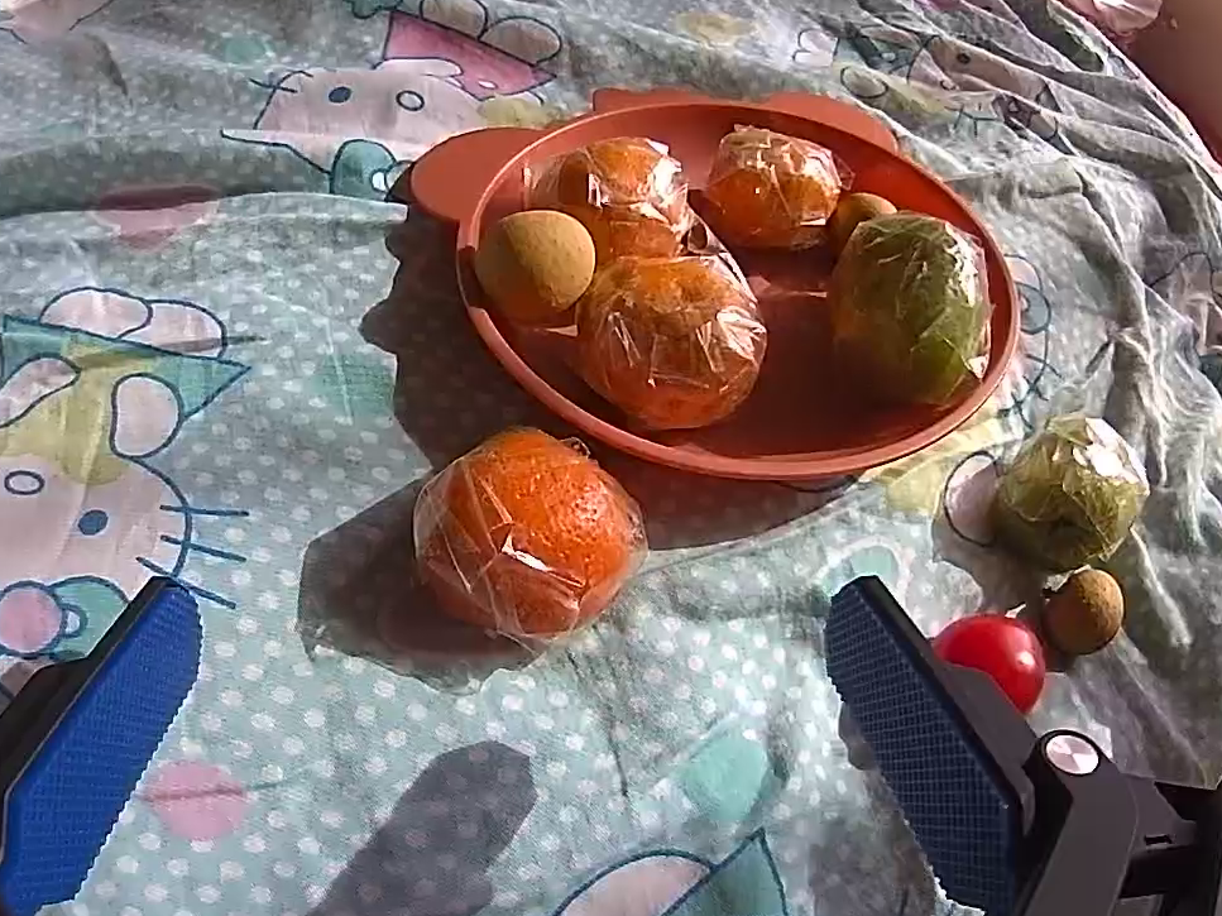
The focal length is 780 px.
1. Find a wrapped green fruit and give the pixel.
(911, 307)
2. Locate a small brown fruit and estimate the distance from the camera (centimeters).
(1082, 610), 15.2 cm
